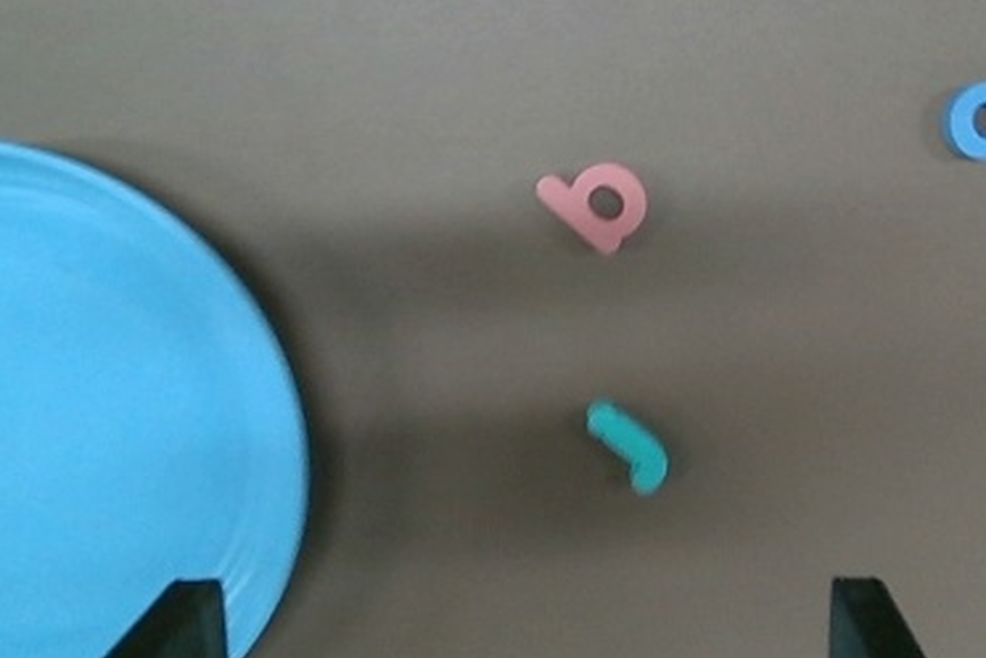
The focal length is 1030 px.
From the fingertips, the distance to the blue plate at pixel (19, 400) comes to 228 mm.
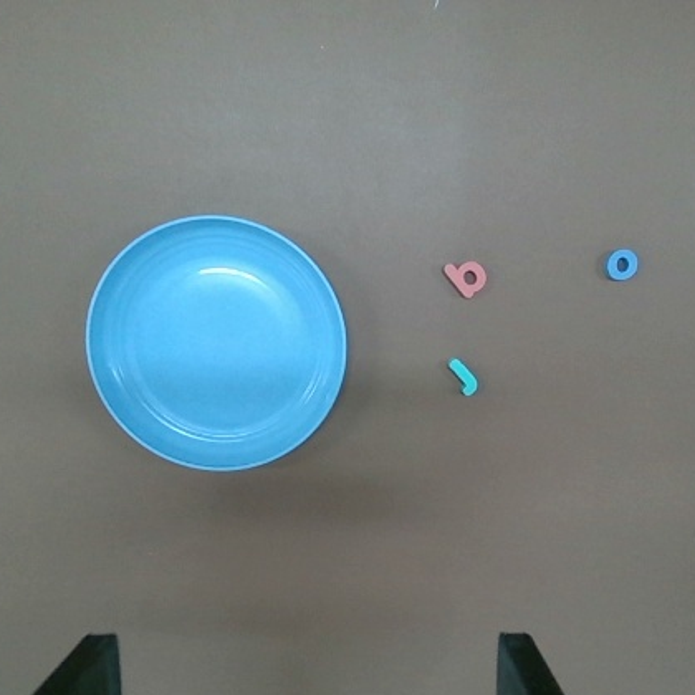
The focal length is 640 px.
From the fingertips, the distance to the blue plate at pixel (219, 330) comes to 378 mm.
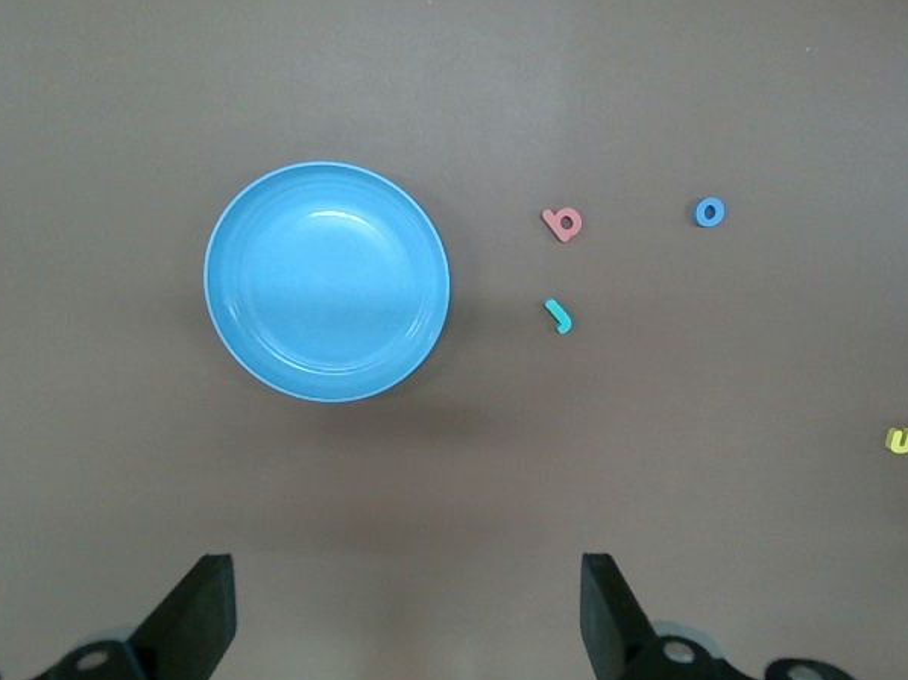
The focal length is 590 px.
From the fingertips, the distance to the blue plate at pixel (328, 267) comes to 365 mm.
